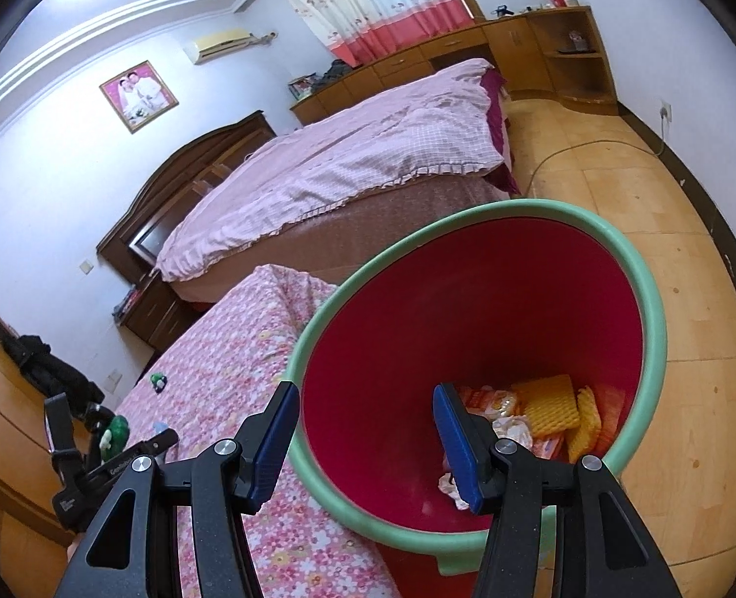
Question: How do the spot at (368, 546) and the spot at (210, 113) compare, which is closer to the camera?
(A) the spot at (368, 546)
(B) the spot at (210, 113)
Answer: A

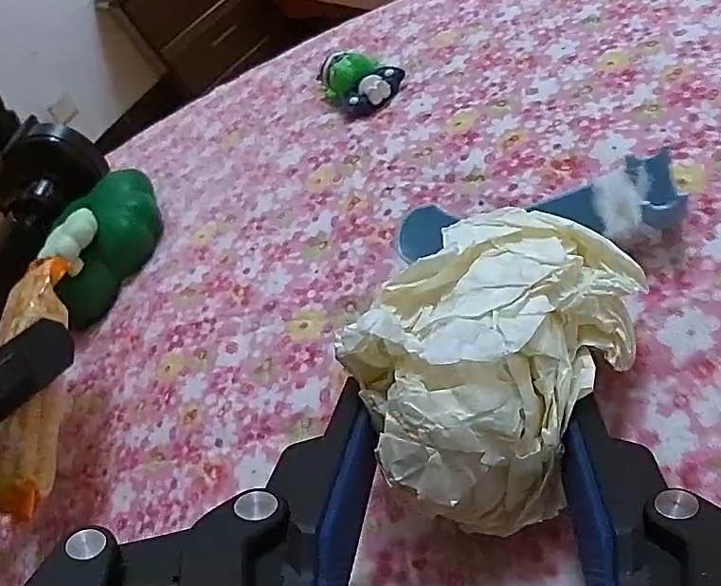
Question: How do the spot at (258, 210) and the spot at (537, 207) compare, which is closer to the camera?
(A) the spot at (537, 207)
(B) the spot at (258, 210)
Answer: A

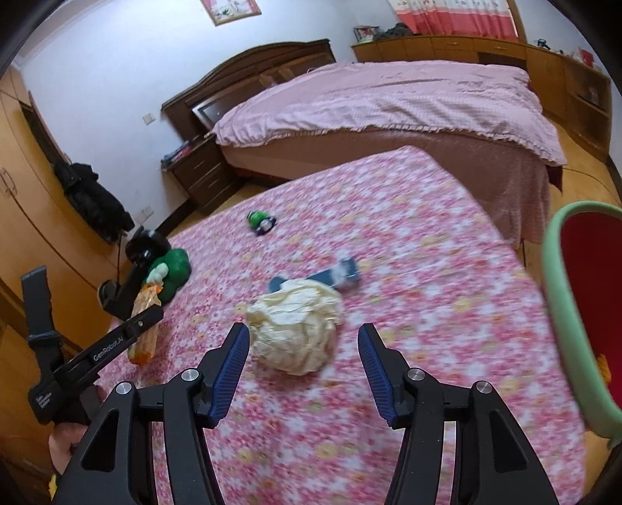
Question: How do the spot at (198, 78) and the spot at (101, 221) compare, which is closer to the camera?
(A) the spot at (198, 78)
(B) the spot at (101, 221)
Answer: B

